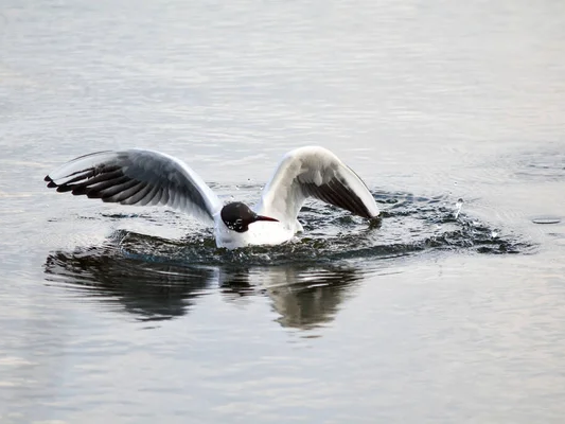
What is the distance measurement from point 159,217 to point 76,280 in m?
4.08

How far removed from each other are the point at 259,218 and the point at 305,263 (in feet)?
3.64

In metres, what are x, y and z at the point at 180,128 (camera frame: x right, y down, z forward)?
(-0.99, -0.81, 25.12)

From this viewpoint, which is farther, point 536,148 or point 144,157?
point 536,148

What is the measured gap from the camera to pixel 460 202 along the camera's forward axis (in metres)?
20.6

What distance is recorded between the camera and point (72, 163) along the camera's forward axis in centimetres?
1995

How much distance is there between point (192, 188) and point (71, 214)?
1.31 m

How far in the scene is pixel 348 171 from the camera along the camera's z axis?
19.8 metres

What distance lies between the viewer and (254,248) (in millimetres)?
18609

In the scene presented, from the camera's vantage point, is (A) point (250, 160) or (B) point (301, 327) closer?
(B) point (301, 327)

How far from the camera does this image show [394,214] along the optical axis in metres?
20.4

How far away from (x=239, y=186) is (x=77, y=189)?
79.5 inches

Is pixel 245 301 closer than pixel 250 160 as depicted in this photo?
Yes

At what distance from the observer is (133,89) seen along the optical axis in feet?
94.1

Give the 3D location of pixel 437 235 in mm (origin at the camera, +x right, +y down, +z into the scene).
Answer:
(1132, 174, 18971)

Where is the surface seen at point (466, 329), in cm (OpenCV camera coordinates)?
(104, 66, 1464)

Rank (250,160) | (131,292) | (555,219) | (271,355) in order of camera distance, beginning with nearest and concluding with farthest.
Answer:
(271,355) → (131,292) → (555,219) → (250,160)

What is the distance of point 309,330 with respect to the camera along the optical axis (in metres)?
14.7

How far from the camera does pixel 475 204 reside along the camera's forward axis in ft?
67.6

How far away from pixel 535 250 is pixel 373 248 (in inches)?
48.8

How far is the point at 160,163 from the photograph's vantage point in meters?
19.9

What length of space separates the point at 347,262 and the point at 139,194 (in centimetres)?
296

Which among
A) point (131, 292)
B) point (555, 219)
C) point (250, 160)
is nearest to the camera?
point (131, 292)
